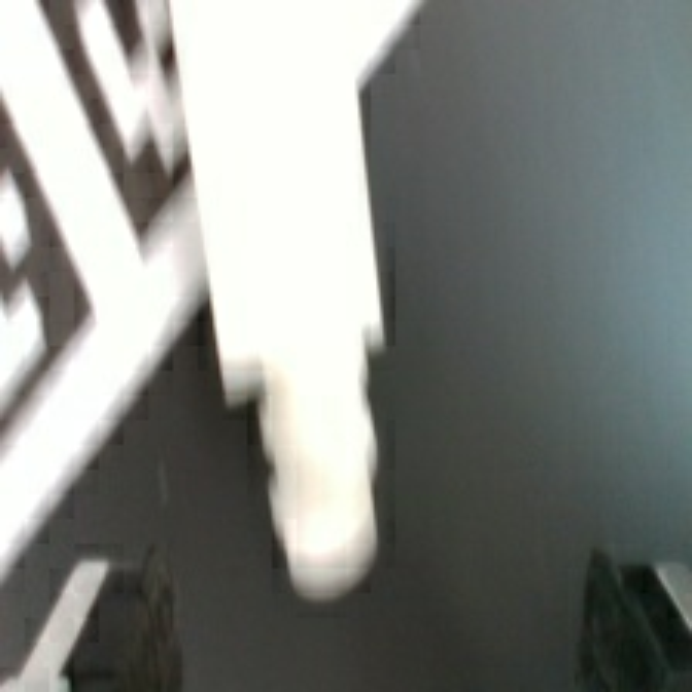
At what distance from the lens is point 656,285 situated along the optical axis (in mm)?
121

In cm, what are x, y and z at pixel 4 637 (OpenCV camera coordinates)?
(-8.6, 4.2, 12.1)

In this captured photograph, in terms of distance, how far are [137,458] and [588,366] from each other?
0.367ft

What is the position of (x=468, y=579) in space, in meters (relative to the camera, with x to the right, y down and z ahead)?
(0.030, 0.034, 0.125)

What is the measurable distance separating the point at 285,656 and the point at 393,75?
0.085m

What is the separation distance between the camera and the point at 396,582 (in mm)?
124

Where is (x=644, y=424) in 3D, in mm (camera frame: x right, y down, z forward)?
(74, 12, 124)

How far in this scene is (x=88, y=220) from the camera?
0.114 metres

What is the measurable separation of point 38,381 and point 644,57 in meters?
0.150

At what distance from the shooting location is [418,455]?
0.400 feet

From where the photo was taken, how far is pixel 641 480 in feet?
0.410

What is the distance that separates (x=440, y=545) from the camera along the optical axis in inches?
4.88

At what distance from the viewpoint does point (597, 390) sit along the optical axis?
12.2cm

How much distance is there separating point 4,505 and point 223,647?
0.186ft

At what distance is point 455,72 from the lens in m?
0.114

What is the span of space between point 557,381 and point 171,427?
0.095 meters

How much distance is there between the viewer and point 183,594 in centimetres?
12.2
